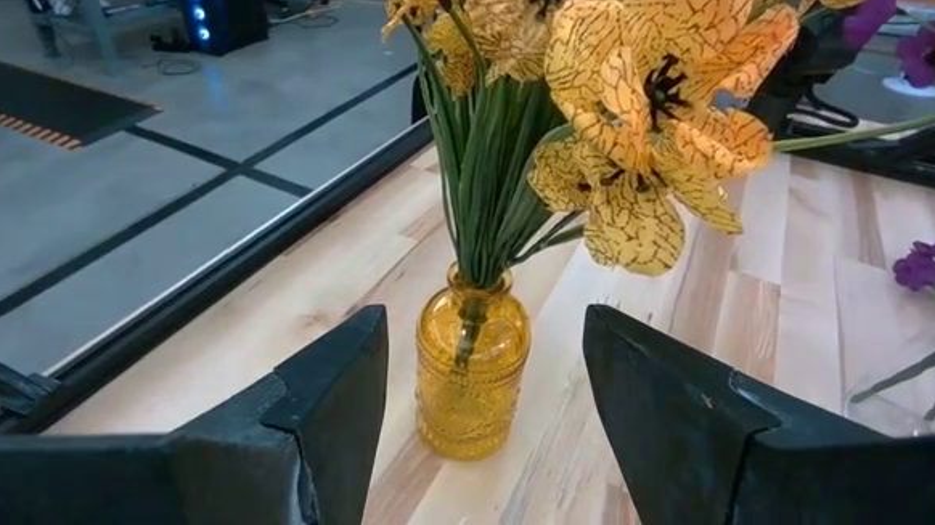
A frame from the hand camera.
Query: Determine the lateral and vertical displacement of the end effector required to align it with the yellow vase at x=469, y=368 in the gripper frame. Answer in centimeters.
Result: It's 0.5cm right and 9.8cm down in the gripper's frame.
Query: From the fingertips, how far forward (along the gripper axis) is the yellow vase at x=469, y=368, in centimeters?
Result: Around 13.3cm to go.
